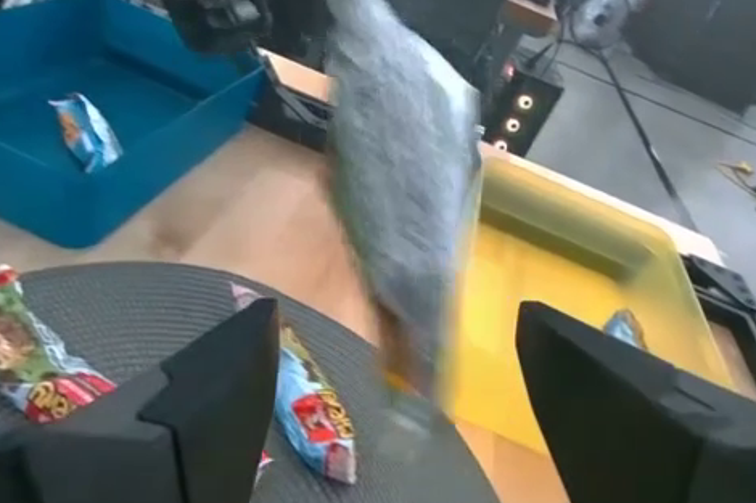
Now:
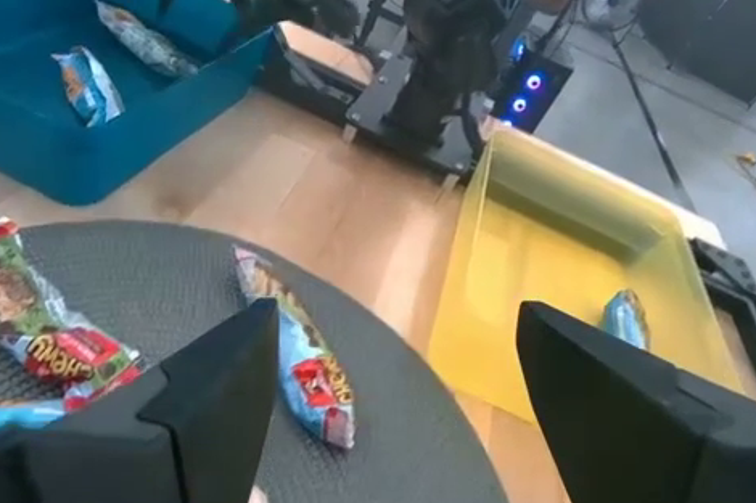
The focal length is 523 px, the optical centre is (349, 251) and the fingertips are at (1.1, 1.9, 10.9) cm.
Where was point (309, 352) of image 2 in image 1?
[309, 388]
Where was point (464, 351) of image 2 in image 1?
[464, 380]
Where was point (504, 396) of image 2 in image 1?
[506, 423]
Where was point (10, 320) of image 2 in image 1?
[11, 368]
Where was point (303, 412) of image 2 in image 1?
[304, 448]
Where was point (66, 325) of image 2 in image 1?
[66, 370]
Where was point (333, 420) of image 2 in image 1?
[334, 456]
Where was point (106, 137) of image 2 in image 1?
[105, 181]
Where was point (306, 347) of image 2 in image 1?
[305, 383]
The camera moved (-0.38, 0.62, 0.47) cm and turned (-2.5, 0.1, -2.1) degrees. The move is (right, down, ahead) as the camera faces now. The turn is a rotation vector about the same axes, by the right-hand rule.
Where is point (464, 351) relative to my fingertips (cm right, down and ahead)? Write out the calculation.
Same point in image 1: (464, 380)
Lens distortion: small
With the camera's turn undone = (464, 380) rotated by (2.5, -0.1, 2.1) degrees = (458, 360)
Disparity in y = 360 - 351 = 9 px, too small to triangulate
Depth ≈ 31.0 cm
Right of the camera = (x - centre x) × depth / focal length = (464 - 349) × 31.0 / 523 = 6.8 cm
Down from the camera = (y - centre y) × depth / focal length = (351 - 251) × 31.0 / 523 = 5.9 cm
From the fingertips = (right, down, depth) - fingertips = (6.8, 5.9, 31.0) - (1.1, 1.9, 10.9) = (5.7, 4.0, 20.1) cm
Between the fingers? no
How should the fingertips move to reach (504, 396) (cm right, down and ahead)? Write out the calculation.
Same point in image 1: (506, 423)
Lens distortion: small
With the camera's turn undone = (506, 423) rotated by (2.5, -0.1, 2.1) degrees = (497, 403)
Disparity in x = 497 - 504 = -7 px, too small to triangulate
Depth ≈ 32.0 cm
Right of the camera = (x - centre x) × depth / focal length = (504 - 349) × 32.0 / 523 = 9.5 cm
Down from the camera = (y - centre y) × depth / focal length = (396 - 251) × 32.0 / 523 = 8.9 cm
From the fingertips = (right, down, depth) - fingertips = (9.5, 8.9, 32.0) - (1.1, 1.9, 10.9) = (8.4, 7.0, 21.1) cm
Between the fingers? no
